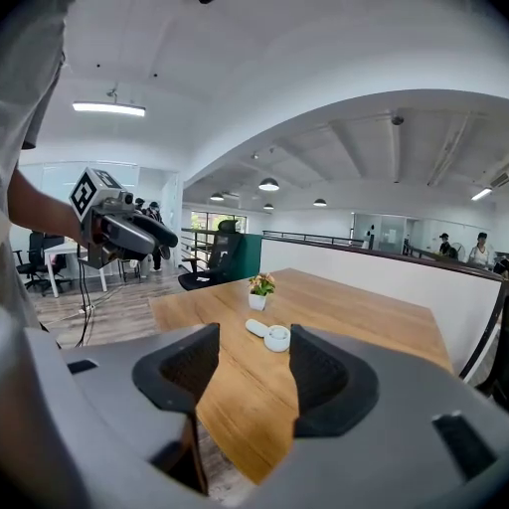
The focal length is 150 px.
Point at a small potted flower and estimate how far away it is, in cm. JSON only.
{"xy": [262, 283], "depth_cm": 54.8}
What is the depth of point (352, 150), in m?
3.39
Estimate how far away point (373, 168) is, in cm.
396.5
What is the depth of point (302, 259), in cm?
114.5
